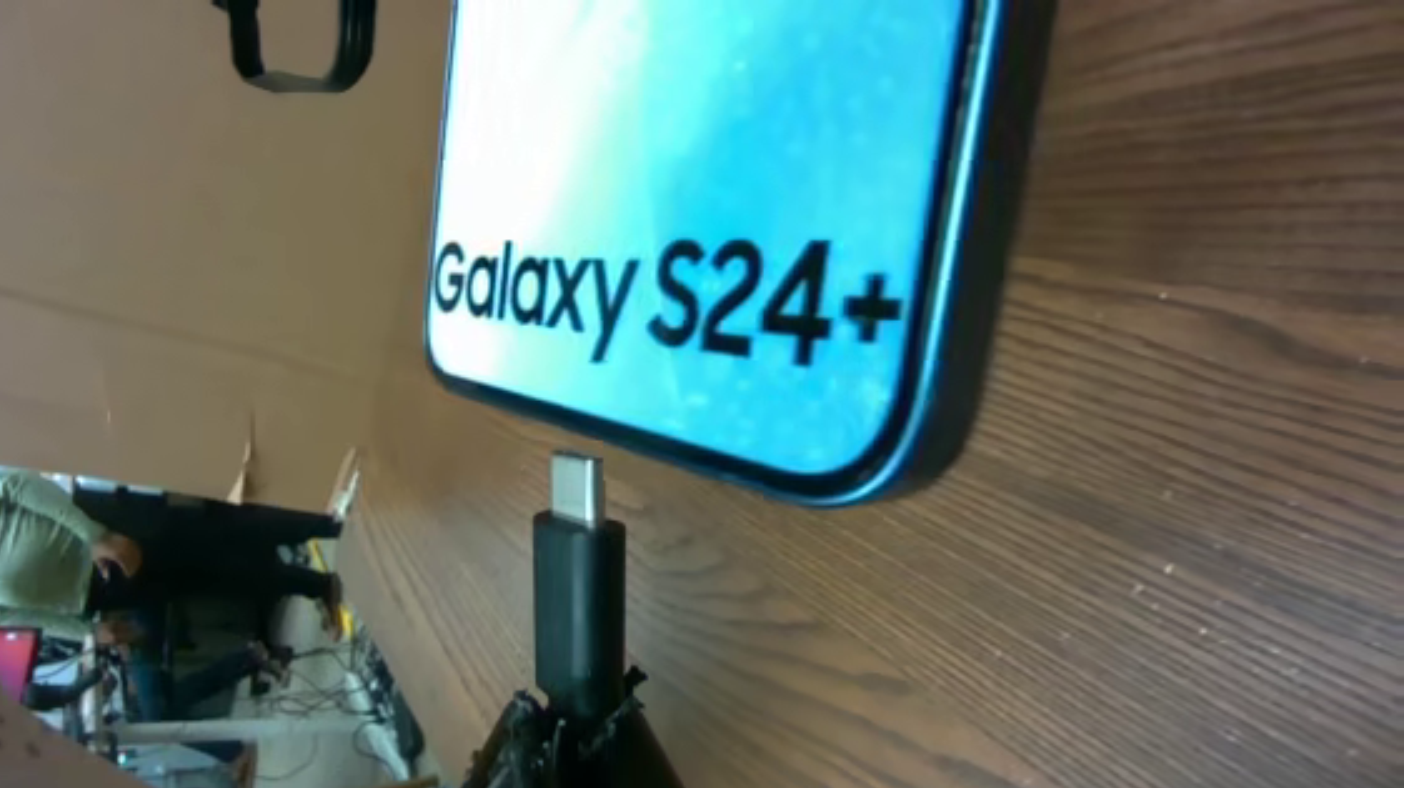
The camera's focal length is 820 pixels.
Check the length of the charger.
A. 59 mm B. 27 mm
B. 27 mm
